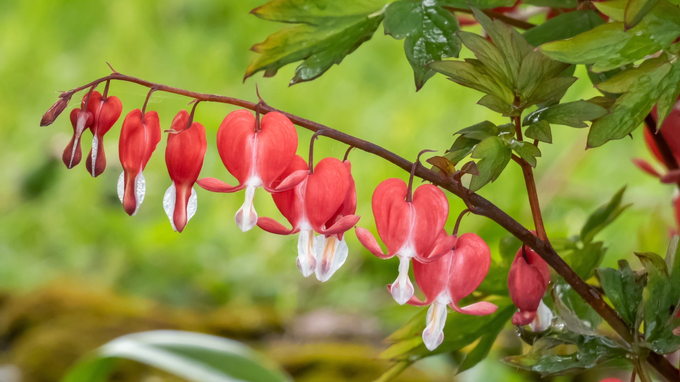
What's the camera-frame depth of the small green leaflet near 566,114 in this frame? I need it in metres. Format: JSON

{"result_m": 0.233}

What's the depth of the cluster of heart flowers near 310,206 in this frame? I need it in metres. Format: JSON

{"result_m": 0.234}

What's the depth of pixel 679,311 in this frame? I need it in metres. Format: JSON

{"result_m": 0.256}

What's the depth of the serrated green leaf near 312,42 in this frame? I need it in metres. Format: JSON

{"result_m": 0.278}

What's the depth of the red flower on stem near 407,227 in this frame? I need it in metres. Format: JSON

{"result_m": 0.232}

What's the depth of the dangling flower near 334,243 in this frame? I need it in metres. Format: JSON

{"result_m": 0.240}

